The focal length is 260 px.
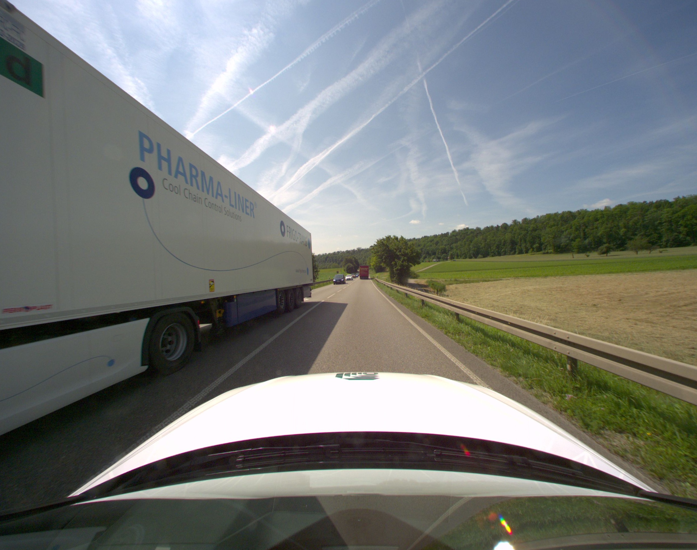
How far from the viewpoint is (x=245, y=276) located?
6789 mm

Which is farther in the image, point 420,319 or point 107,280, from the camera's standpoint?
point 420,319

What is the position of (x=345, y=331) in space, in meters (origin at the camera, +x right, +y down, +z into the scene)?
(-0.20, 1.53, 6.95)

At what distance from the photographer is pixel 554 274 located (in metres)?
78.8

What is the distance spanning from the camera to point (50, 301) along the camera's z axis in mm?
2615

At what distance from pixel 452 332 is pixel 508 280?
251 feet

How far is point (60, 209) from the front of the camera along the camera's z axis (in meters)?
2.77

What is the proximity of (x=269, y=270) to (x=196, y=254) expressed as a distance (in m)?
3.74

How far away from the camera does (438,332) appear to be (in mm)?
6664

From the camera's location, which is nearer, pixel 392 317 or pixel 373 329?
pixel 373 329

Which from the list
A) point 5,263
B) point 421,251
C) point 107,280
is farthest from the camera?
point 421,251

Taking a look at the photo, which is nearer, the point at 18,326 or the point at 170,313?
the point at 18,326

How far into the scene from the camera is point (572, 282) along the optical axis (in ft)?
191

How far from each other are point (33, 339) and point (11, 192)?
1390mm

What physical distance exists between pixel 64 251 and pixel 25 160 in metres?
0.88

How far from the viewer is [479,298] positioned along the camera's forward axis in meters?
37.7

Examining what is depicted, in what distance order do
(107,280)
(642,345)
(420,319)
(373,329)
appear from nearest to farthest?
(107,280) < (373,329) < (420,319) < (642,345)

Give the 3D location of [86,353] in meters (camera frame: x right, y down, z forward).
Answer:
(-2.98, 0.88, 2.91)

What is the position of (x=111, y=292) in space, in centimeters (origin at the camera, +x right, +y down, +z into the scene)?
(-297, 23, 321)

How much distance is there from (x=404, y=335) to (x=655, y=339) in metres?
18.0

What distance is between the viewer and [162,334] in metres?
4.01

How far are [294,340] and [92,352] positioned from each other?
139 inches

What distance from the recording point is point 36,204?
2.56m
